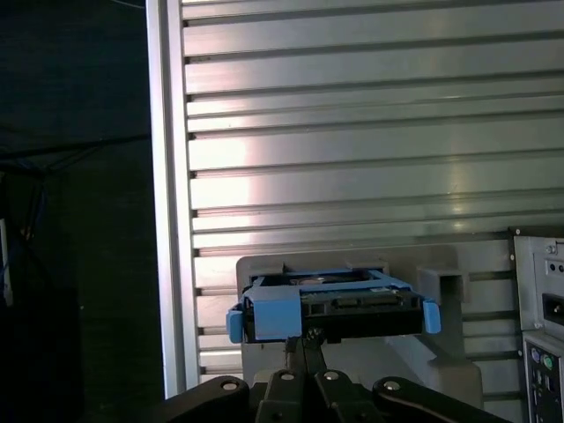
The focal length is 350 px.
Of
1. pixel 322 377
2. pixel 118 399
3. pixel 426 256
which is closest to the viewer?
pixel 322 377

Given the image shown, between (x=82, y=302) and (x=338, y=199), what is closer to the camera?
(x=338, y=199)

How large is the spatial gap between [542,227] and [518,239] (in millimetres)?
25

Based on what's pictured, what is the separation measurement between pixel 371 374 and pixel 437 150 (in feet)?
0.759

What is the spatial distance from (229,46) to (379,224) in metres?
0.238

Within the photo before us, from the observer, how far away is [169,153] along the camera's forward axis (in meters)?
0.359

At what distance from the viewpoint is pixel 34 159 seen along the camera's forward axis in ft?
3.759

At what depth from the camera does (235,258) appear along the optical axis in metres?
0.351

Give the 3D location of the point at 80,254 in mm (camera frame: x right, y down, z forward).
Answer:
(-688, 133, 1181)

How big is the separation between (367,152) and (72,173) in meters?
1.168

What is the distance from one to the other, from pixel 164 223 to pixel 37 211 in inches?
42.10

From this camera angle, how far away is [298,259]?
344mm

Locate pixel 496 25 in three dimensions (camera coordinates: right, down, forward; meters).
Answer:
(0.217, -0.192, 0.349)

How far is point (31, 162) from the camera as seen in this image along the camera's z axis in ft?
3.720

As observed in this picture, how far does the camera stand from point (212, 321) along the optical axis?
1.150 feet

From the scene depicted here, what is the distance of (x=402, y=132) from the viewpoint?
0.350 metres

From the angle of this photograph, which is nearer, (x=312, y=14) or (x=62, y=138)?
(x=312, y=14)

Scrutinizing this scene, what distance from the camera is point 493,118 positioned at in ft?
1.141

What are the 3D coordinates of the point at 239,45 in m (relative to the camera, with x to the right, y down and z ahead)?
(-0.044, -0.175, 0.357)

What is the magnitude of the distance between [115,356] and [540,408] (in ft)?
3.967

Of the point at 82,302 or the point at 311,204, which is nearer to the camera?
the point at 311,204

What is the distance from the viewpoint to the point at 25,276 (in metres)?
1.182

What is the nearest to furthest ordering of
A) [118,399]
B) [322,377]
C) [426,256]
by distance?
[322,377] < [426,256] < [118,399]
